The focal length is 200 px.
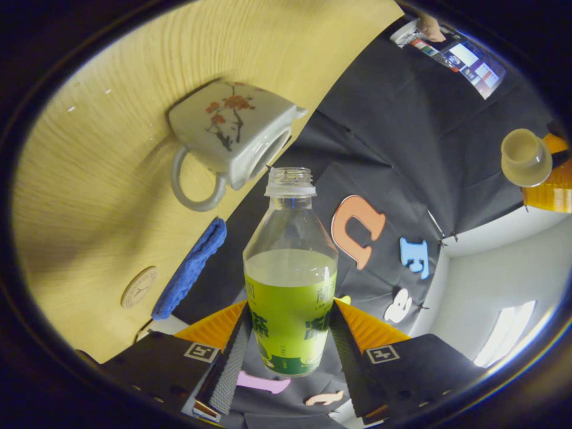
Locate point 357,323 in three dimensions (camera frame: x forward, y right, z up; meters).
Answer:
(0.092, 0.043, -0.075)

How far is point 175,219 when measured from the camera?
221 millimetres

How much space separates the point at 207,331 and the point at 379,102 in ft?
2.869

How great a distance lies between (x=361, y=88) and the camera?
0.549 metres

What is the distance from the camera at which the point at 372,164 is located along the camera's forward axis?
0.932 metres

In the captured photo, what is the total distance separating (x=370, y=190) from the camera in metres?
0.914

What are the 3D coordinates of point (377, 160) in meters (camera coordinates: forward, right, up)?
(0.920, 0.496, 0.340)

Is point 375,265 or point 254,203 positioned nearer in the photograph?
point 254,203

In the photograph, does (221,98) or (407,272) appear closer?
(221,98)

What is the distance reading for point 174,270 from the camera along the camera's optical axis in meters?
0.339

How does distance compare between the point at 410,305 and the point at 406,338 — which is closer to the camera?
the point at 406,338

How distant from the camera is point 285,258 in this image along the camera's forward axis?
10.2cm

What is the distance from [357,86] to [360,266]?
0.890 metres

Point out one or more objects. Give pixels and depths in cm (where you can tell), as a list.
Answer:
- folded blue towel (189, 269): 36.1 cm
- white square ceramic teapot (227, 134): 8.0 cm
- cream teapot lid (525, 158)
- round wooden coaster (139, 287)

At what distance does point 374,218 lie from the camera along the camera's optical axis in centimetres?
90.1

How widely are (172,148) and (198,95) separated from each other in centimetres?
5.7

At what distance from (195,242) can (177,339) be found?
1.176 feet

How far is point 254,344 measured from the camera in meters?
0.550
